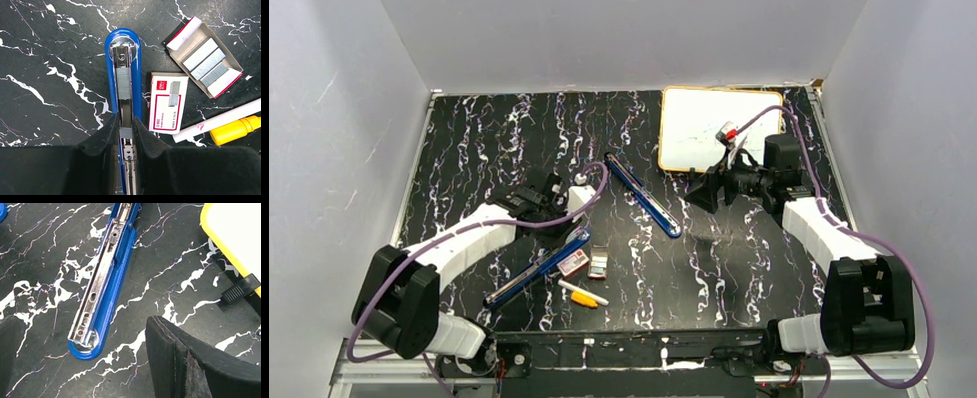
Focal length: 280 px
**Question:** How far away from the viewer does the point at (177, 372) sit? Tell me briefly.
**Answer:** 10.3 cm or so.

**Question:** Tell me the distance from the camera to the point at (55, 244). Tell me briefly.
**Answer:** 32.5 cm from the camera.

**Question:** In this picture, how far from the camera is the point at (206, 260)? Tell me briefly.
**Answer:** Approximately 29.6 cm.

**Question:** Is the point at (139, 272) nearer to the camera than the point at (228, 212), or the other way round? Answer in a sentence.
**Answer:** The nearer one is the point at (228, 212).

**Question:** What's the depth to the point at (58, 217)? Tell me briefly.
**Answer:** 33.4 cm, roughly.

